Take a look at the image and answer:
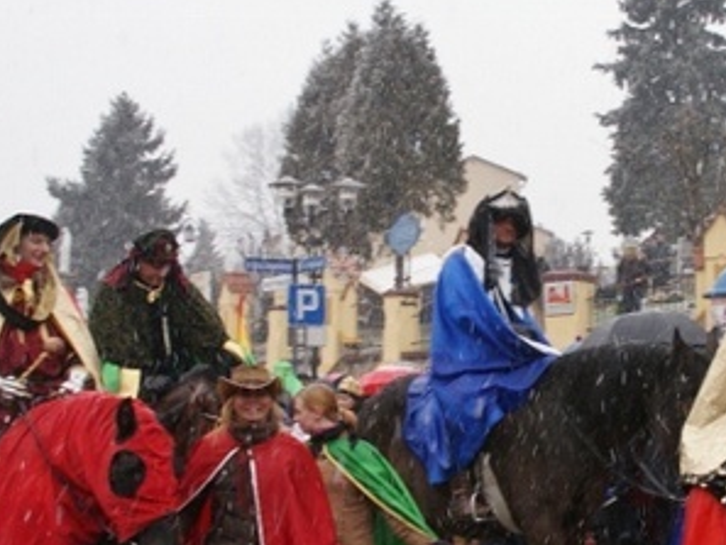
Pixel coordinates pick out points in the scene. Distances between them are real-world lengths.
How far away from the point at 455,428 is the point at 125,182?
2292 inches

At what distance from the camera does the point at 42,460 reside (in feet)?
22.4

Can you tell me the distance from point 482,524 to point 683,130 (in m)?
35.4

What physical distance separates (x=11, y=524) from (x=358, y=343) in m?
24.9

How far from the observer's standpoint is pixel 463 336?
863cm

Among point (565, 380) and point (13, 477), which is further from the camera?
point (565, 380)

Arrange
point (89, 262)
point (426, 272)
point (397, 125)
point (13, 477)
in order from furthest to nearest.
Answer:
point (89, 262), point (397, 125), point (426, 272), point (13, 477)

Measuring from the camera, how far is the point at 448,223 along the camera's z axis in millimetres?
49275

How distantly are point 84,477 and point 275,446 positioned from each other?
0.88 m

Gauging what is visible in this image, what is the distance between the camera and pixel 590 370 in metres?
8.19

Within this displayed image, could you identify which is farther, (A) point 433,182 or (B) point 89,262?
(B) point 89,262

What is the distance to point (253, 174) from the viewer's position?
244ft

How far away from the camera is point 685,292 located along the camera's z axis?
27099mm

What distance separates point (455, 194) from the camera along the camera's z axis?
4738cm

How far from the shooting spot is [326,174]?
4775cm

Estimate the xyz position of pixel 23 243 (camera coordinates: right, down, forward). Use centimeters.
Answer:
(-173, -14, 758)

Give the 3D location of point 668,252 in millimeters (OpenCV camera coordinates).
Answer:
(7877, -521, 36135)

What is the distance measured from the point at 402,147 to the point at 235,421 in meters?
39.5

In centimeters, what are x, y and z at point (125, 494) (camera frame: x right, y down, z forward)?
(-108, 103, 666)

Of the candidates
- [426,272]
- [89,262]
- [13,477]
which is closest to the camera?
[13,477]

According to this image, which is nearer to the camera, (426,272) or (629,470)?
(629,470)

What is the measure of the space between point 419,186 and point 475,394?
3788 centimetres

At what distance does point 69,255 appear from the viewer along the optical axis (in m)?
67.7
